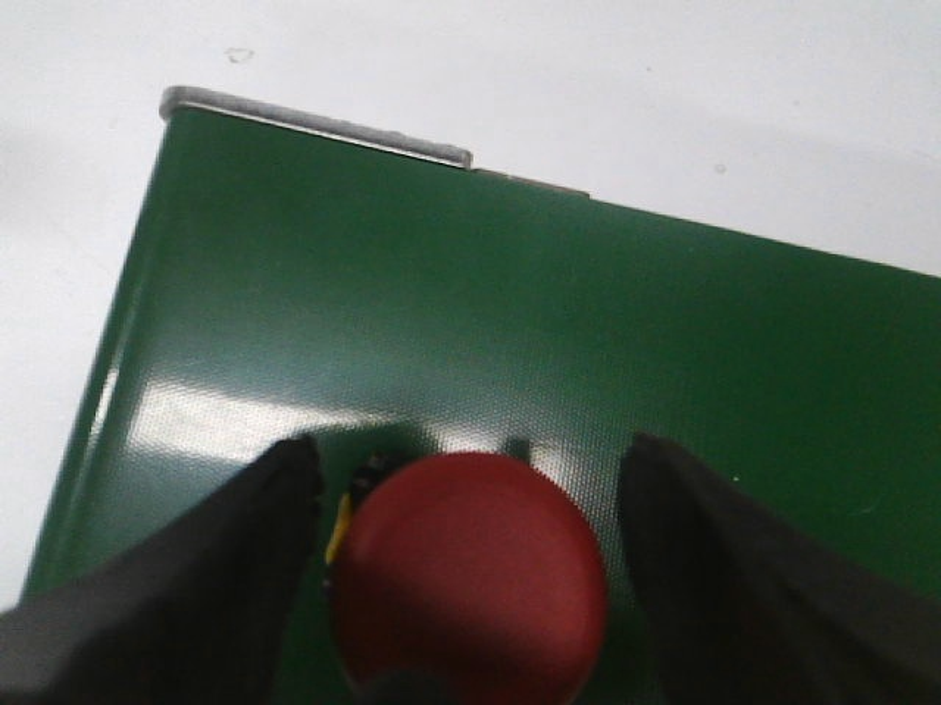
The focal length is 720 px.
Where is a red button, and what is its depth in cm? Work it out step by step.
Pixel: (468, 573)
Edges: (333, 578), (603, 578)
Apparent size = 603 - 333 = 270 px
True size ~ 3.8 cm
Depth = focal length * true size / apparent size = 720 * 3.8 / 270 = 10.1 cm
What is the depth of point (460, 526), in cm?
10.0
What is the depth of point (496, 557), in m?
0.099
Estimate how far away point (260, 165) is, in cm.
18.1
